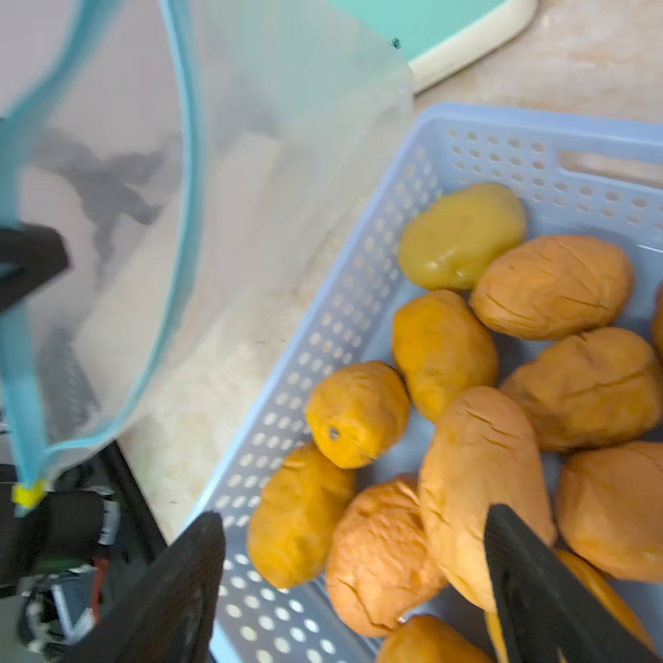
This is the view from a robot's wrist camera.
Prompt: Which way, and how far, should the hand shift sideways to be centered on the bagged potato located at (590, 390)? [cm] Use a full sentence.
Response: The left-right offset of the bagged potato located at (590, 390) with respect to the end effector is 11.7 centimetres to the right.

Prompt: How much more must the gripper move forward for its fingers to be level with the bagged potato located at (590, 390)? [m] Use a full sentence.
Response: Only counting the approach direction, the bagged potato located at (590, 390) is forward of the fingertip plane by 0.091 metres.

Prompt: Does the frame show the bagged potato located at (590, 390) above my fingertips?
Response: Yes.

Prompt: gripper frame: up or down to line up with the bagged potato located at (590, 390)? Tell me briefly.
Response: Go down.

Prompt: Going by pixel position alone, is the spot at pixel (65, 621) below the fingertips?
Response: Yes.

